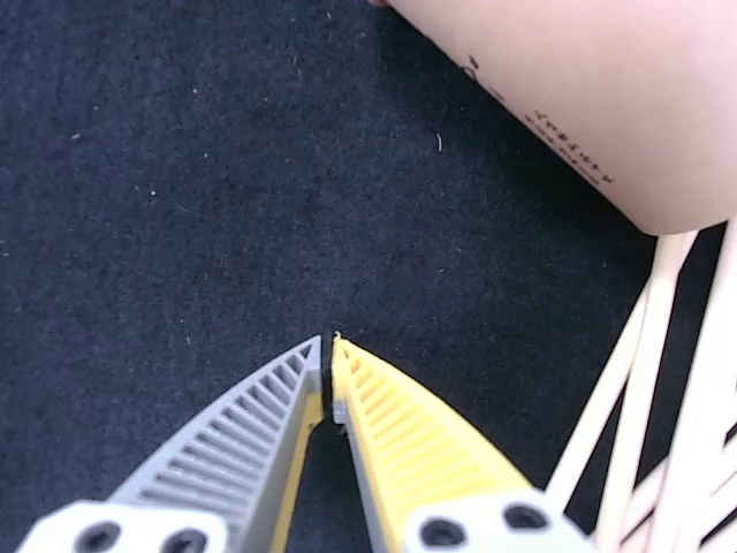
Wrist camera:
Q1. Along the viewing direction, how far away is the point at (305, 29) in centimetres? Return JSON.
A1. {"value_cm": 17.2}

Q2. The point at (339, 514) — depth in centimetres? Return JSON.
A2. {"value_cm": 15.0}

Q3. Next, the distance between the point at (355, 75) and the point at (305, 29). Give it in centimetres. Return JSON.
A3. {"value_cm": 2.3}

Q4. Depth check: which is nearer the camera, the point at (673, 468) or the point at (78, 356)? Return JSON.
A4. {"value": "point at (673, 468)"}

Q5. depth from camera for the point at (592, 348)
Give it in centimetres. Return JSON.
A5. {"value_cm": 15.1}

